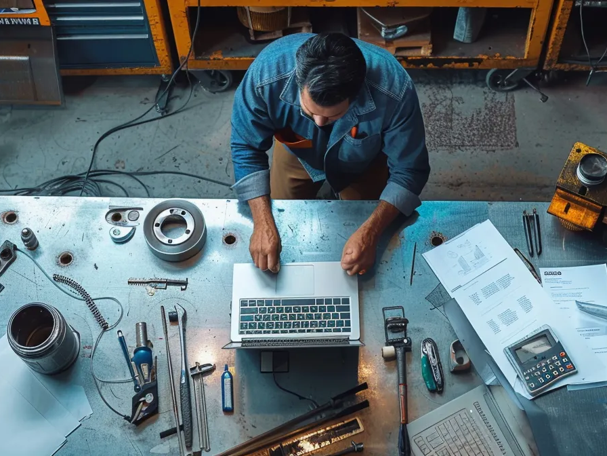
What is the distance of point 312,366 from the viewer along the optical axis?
189 cm

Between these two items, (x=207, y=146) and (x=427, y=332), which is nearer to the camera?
(x=427, y=332)

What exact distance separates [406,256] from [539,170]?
1417mm

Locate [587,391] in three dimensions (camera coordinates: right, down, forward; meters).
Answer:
(0.71, 0.41, 1.86)

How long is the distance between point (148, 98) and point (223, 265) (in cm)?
169

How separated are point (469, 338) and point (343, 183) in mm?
713

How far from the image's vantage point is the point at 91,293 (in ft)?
6.60

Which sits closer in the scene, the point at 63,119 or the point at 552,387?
the point at 552,387

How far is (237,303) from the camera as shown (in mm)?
1906

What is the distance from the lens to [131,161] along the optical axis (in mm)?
3320

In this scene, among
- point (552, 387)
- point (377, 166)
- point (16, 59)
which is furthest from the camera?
point (16, 59)

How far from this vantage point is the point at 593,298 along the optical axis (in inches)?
77.4

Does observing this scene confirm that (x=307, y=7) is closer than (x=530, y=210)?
No

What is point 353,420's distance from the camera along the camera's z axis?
183cm

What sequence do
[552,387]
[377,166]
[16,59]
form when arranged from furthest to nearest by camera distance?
[16,59] > [377,166] > [552,387]

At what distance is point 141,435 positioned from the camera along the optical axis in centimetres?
182

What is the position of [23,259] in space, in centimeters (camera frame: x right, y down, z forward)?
(-76, 9, 206)

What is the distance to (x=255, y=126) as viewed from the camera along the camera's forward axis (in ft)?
6.90

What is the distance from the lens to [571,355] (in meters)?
1.89

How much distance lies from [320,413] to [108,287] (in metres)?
0.66

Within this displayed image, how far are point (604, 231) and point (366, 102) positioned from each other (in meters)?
0.76

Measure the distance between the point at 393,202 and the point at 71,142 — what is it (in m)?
1.88

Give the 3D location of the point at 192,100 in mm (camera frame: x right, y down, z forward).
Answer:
(-512, -592, 3486)
